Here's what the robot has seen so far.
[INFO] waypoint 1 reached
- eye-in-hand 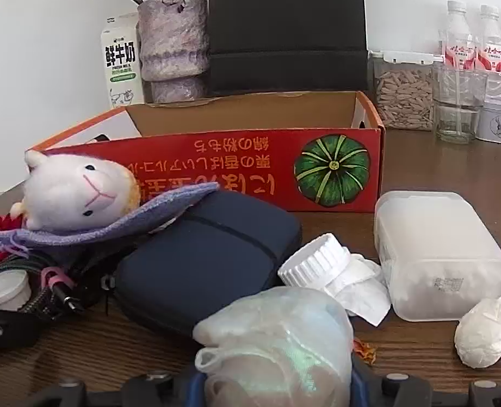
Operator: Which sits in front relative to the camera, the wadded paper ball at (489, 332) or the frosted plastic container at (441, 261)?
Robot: the wadded paper ball
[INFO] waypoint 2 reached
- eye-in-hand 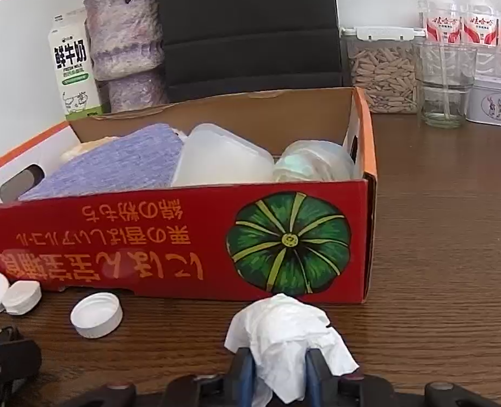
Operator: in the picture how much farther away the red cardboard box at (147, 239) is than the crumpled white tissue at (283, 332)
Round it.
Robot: 7 centimetres
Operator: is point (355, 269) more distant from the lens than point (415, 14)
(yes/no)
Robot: no
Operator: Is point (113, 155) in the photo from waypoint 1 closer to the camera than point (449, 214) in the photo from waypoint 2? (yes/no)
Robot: no
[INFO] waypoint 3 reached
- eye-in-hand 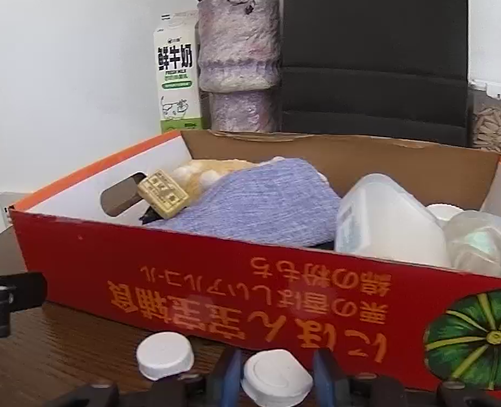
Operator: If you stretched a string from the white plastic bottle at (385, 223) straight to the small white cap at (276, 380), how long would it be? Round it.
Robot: 10 centimetres
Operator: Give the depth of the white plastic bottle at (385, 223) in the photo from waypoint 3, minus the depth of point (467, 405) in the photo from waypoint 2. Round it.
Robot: 12 centimetres
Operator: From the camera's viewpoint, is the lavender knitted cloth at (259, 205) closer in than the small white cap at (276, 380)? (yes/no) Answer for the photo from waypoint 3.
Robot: no
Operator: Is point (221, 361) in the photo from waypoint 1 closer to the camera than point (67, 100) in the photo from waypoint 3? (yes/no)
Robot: yes
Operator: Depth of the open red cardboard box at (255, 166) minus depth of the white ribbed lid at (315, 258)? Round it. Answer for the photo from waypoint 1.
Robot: 12 centimetres
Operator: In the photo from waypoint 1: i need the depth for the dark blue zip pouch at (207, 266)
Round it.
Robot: 20 centimetres
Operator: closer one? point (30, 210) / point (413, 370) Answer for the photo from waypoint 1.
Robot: point (413, 370)
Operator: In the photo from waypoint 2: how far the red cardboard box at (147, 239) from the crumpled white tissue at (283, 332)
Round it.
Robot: 10 centimetres
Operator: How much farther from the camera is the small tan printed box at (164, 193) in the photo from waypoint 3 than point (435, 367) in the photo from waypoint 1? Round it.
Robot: 11 centimetres
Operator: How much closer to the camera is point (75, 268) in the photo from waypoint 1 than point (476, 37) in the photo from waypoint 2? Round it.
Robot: 26 centimetres
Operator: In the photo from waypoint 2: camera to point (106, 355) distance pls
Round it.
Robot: 19 centimetres
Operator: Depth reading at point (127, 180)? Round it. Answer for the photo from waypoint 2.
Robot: 29 centimetres
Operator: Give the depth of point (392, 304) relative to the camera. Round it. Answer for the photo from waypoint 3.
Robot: 15 centimetres
